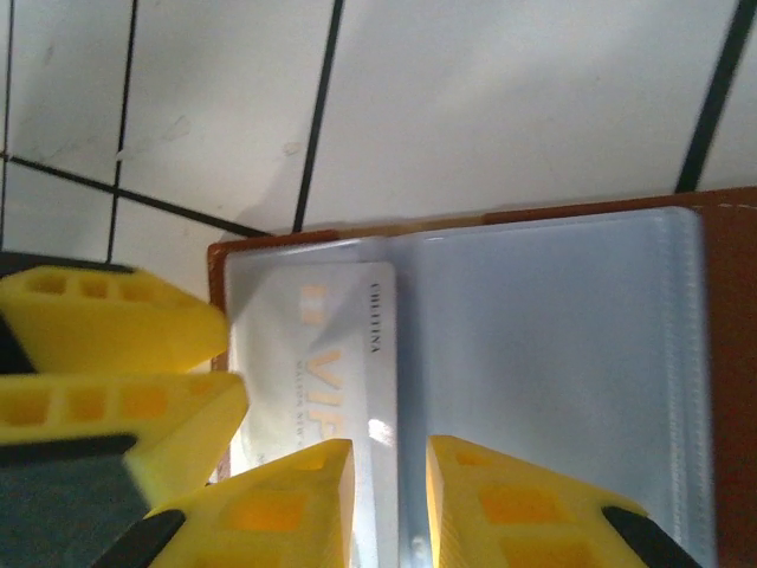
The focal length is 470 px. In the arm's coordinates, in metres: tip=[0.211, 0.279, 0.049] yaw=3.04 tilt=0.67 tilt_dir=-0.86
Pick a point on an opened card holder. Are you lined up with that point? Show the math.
Opened card holder: pixel (728, 355)
Going straight down, the gripper lands at: (451, 418)
Offset right in the image ≈ 0.059 m
Offset up in the image ≈ 0.019 m
Image right, in the arm's axes = (cos(yaw), sin(yaw)) = (cos(3.04), sin(3.04)) = (-0.995, 0.101)
Image up, in the arm's axes = (-sin(yaw), cos(yaw)) = (-0.101, -0.995)
Move = offset right * image right + offset up * image up = 0.059 * (-0.995, 0.101) + 0.019 * (-0.101, -0.995) = (-0.061, -0.013) m
New position = tip + move = (0.211, 0.279) + (-0.061, -0.013) = (0.150, 0.266) m
Distance to move = sqrt((-0.061)^2 + (-0.013)^2) = 0.062 m
Lined up (within 0.02 m)? 0.062 >= 0.02, so no
